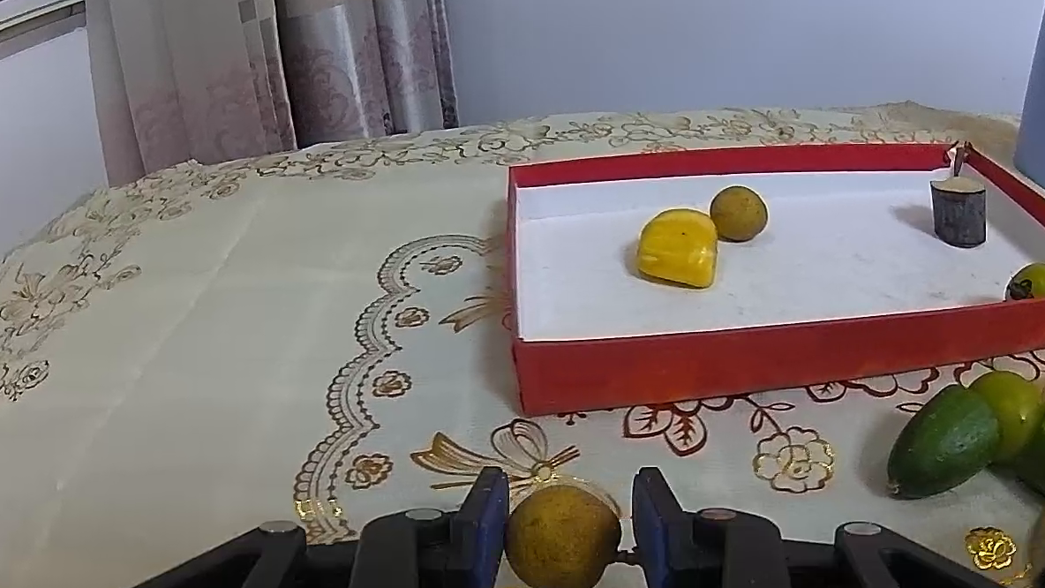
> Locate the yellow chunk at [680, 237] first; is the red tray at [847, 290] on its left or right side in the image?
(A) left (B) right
(B)
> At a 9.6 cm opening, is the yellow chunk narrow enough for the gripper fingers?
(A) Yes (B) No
(A)
